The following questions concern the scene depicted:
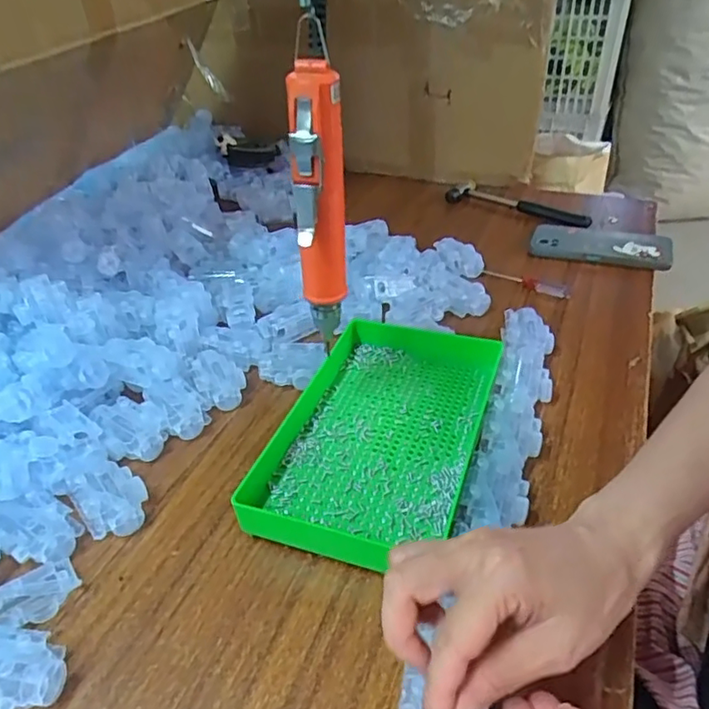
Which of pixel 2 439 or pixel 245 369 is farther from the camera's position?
pixel 245 369

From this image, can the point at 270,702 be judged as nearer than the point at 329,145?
Yes

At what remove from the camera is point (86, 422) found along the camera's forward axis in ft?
1.541

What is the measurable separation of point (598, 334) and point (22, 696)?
550mm

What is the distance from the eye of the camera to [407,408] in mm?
504

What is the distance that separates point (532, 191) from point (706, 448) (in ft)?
2.222

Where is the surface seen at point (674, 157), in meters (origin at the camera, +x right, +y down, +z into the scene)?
(1.160, -0.712, 2.188)

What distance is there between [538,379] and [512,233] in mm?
344

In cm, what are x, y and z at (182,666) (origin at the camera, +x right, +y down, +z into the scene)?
(-10.1, 18.4, 34.5)

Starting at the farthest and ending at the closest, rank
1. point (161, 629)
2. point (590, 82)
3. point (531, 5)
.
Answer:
point (590, 82)
point (531, 5)
point (161, 629)

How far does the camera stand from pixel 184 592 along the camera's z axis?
0.383 meters

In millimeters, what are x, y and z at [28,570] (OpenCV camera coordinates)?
(-220, 146, 396)

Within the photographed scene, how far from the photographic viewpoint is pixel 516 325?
574 mm

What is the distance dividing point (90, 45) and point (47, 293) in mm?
268

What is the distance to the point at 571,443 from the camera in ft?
1.578

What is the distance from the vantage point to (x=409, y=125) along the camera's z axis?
951mm

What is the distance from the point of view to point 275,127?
3.380ft

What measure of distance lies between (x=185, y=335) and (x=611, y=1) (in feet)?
7.255

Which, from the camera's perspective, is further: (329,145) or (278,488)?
(278,488)

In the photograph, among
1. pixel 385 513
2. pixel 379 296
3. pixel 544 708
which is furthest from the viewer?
pixel 379 296

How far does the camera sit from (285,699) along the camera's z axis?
1.078ft

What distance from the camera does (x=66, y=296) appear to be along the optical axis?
0.516 meters

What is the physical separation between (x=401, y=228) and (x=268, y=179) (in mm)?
218
